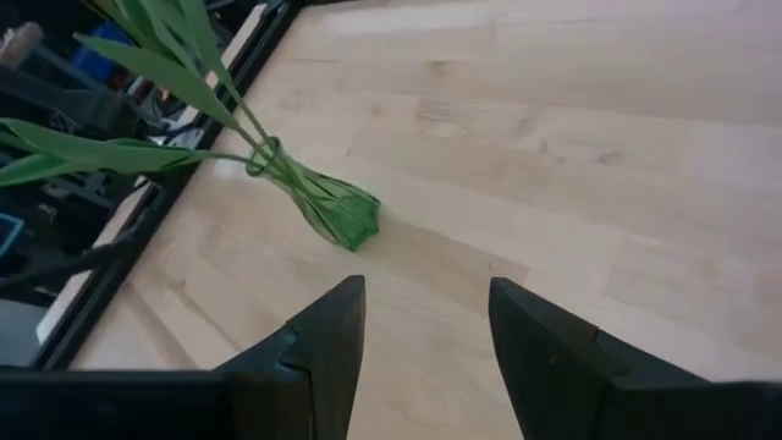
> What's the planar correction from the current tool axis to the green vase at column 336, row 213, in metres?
0.061 metres left, 0.063 metres down
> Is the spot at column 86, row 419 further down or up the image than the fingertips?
down
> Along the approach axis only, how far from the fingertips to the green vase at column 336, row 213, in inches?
approx. 9.5 inches
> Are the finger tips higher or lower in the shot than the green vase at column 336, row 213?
lower
